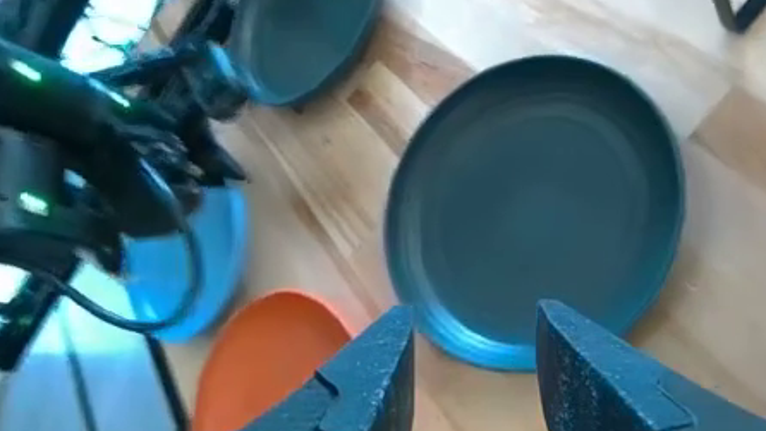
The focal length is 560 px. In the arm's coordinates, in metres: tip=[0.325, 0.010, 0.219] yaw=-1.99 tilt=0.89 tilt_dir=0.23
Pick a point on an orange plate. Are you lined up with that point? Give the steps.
Orange plate: at (260, 349)
Spot straight below the gripper: (712, 376)
Gap right in the picture: about -0.333 m
Gap up in the picture: about 0.030 m
Picture right, in the arm's axes = (cos(yaw), sin(yaw)) = (cos(-1.99), sin(-1.99)) = (-0.407, -0.913)
Picture up, in the arm's axes = (-sin(yaw), cos(yaw)) = (0.913, -0.407)
Move = gap right * picture right + gap up * picture up = -0.333 * (-0.407, -0.913) + 0.030 * (0.913, -0.407) = (0.163, 0.292) m
New position = tip + move = (0.325, 0.010) + (0.163, 0.292) = (0.488, 0.302) m
Distance to move = sqrt(0.163^2 + 0.292^2) = 0.334 m
Lined up (within 0.02 m)? 0.334 >= 0.02, so no
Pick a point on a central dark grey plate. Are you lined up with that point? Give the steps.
Central dark grey plate: at (536, 208)
Spot straight below the gripper: (712, 376)
Gap right in the picture: about -0.085 m
Gap up in the picture: about 0.105 m
Picture right, in the arm's axes = (cos(yaw), sin(yaw)) = (cos(-1.99), sin(-1.99)) = (-0.407, -0.913)
Picture up, in the arm's axes = (-sin(yaw), cos(yaw)) = (0.913, -0.407)
Move = gap right * picture right + gap up * picture up = -0.085 * (-0.407, -0.913) + 0.105 * (0.913, -0.407) = (0.130, 0.035) m
New position = tip + move = (0.325, 0.010) + (0.130, 0.035) = (0.455, 0.045) m
Distance to move = sqrt(0.130^2 + 0.035^2) = 0.135 m
Lined up (within 0.02 m)? 0.135 >= 0.02, so no
